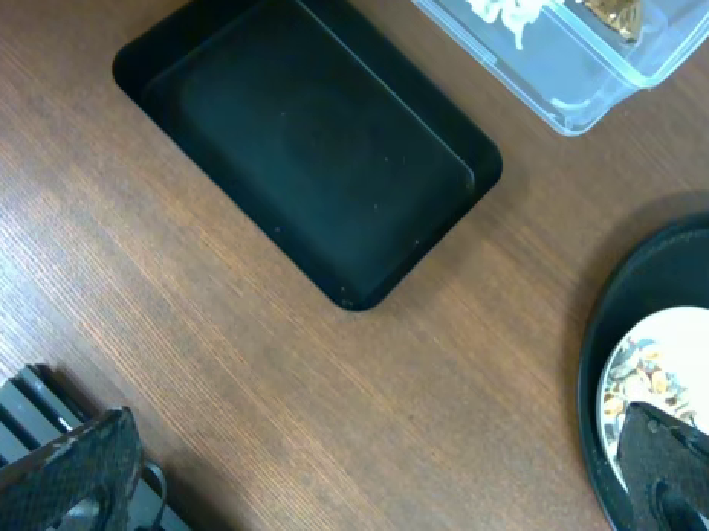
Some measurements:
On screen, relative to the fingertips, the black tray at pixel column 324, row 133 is higher.
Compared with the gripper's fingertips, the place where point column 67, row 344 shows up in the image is higher.
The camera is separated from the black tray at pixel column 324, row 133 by 42.1 centimetres.
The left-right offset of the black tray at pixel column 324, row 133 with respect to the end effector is 5.1 centimetres to the left.
